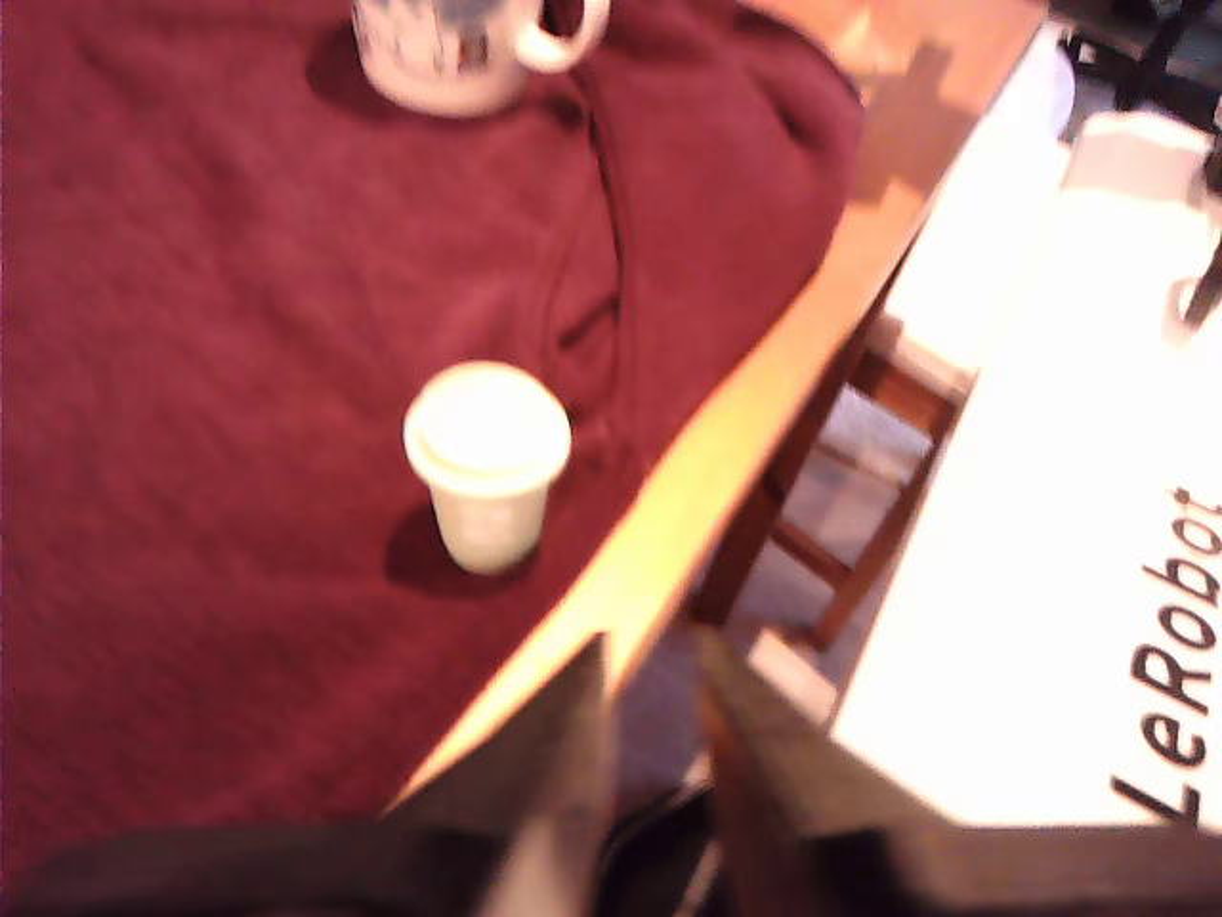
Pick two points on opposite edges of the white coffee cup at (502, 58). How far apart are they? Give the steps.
True span ~ 8.8 cm
Edge pixels: (361, 58), (581, 58)
Span in the image = 581 - 361 = 220 px
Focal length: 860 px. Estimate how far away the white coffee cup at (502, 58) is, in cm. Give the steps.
Depth = focal length * true span / span in the image = 860 * 8.8 / 220 = 34.4 cm
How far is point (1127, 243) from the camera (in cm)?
33.9
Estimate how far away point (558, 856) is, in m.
0.084
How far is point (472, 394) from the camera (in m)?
0.198
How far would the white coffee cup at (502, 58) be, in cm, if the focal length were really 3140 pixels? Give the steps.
Depth = focal length * true span / span in the image = 3140 * 8.8 / 220 = 125.6 cm
